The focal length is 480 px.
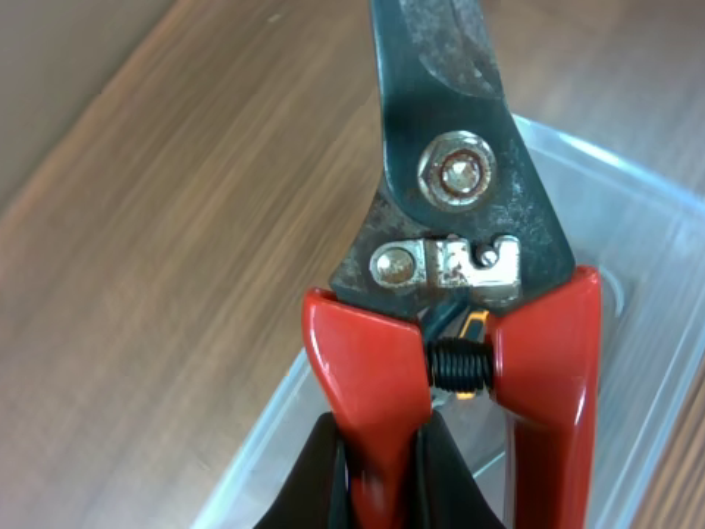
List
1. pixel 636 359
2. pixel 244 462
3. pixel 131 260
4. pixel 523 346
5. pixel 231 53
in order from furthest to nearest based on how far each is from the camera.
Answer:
pixel 231 53 > pixel 131 260 > pixel 244 462 > pixel 636 359 > pixel 523 346

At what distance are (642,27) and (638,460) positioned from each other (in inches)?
13.90

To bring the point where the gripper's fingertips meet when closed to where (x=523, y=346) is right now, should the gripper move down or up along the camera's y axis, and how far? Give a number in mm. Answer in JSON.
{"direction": "up", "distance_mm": 20}

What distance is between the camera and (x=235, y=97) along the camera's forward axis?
1.451ft

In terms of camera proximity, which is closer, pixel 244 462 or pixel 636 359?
pixel 636 359

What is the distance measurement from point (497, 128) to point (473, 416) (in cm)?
29.6

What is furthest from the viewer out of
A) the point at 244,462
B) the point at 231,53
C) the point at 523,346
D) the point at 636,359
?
the point at 231,53

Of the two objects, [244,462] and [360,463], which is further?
[244,462]

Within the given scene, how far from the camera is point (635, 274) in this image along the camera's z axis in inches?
13.39

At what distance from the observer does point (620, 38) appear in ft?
1.287

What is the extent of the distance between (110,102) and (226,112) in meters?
0.118

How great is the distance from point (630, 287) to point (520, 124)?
0.157 metres

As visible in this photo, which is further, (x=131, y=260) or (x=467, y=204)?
(x=131, y=260)

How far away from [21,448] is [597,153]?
51.3 cm

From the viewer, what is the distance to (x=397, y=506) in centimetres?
8.2

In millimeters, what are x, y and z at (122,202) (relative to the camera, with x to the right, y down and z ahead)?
(-202, -55, 433)

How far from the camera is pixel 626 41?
0.391m

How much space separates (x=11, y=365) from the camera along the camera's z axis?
1.345 feet

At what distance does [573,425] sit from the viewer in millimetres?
81

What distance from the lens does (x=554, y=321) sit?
8.2cm

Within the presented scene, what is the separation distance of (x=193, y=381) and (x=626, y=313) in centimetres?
33.1

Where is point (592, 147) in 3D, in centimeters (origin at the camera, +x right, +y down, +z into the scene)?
(19.4, -9.4, 37.2)

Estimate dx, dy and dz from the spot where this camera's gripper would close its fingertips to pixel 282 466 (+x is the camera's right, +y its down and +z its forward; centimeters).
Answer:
(-5.6, 11.3, 25.5)

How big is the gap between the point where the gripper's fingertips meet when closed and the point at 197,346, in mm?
319

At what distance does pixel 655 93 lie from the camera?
374 mm

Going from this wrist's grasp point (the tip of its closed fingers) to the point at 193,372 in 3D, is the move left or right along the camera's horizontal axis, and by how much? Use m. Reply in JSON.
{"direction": "left", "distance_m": 0.129}

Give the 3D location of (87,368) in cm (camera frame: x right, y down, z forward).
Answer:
(-21.3, 8.4, 39.7)
